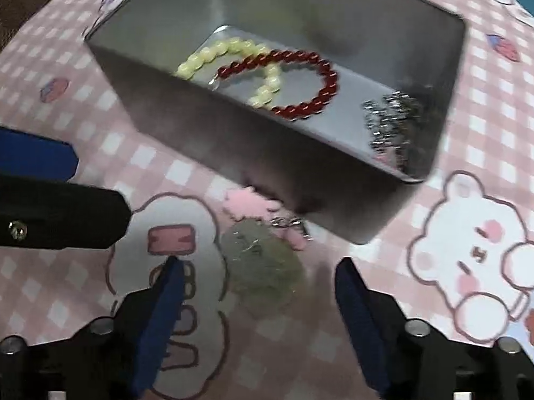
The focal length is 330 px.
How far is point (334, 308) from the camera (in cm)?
13.1
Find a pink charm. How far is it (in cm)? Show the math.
Location: (242, 202)
Edge pixels: (223, 203), (281, 204)
Apparent span = sqrt((281 - 223)**2 + (204 - 203)**2) = 58 px
Real span ~ 2.7 cm
Depth = focal length * real span / apparent span = 330 * 2.7 / 58 = 15.4 cm
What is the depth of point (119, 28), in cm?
13.3
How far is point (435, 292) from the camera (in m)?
0.130
